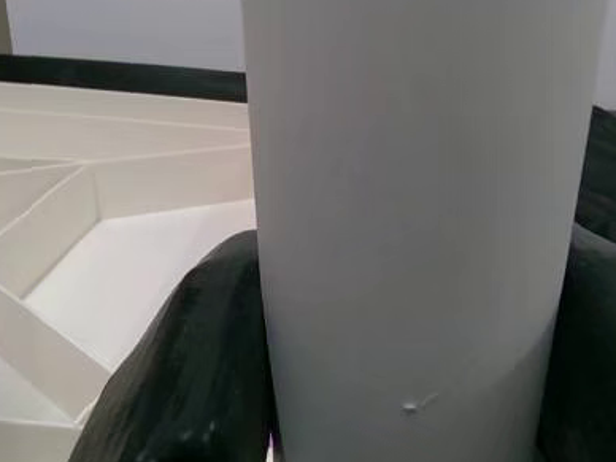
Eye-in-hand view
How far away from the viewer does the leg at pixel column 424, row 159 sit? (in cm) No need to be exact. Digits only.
6
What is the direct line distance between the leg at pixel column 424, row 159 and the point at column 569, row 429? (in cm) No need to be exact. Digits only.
3
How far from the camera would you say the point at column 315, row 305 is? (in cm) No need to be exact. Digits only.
6
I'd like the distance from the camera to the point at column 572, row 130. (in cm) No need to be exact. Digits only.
6
